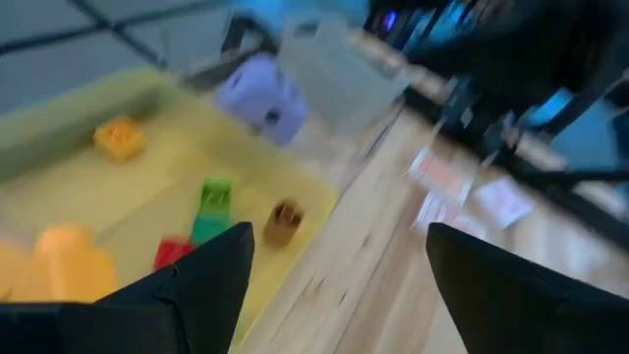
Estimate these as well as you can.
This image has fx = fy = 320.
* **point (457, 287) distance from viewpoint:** 8.8 centimeters
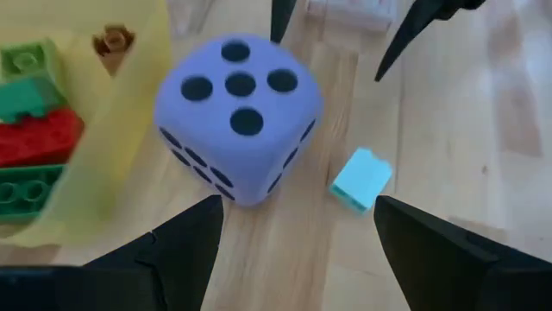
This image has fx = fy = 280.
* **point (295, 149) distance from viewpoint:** 16.7 centimeters
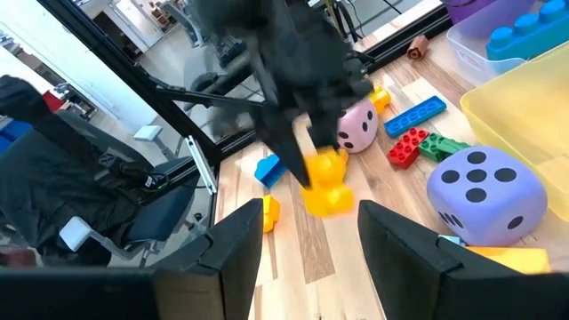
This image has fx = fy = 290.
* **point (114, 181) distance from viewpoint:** 68.9 centimeters
